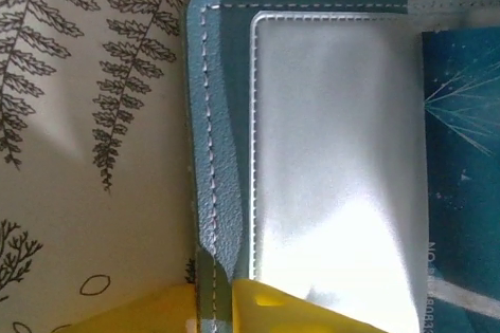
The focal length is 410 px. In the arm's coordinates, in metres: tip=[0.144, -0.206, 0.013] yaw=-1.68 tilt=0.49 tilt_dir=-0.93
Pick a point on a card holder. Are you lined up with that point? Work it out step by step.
Card holder: at (224, 109)
Going straight down, the gripper lands at: (213, 301)
Gap right in the image ≈ 0.002 m
Gap up in the image ≈ 0.044 m
Image right, in the arm's axes = (cos(yaw), sin(yaw)) = (cos(-1.68), sin(-1.68)) = (-0.109, -0.994)
Image up, in the arm's axes = (-sin(yaw), cos(yaw)) = (0.994, -0.109)
Move = gap right * image right + gap up * image up = 0.002 * (-0.109, -0.994) + 0.044 * (0.994, -0.109) = (0.044, -0.007) m
New position = tip + move = (0.144, -0.206) + (0.044, -0.007) = (0.188, -0.213) m
Length of the move = sqrt(0.044^2 + (-0.007)^2) = 0.045 m
Lined up (within 0.02 m)? 0.045 >= 0.02, so no
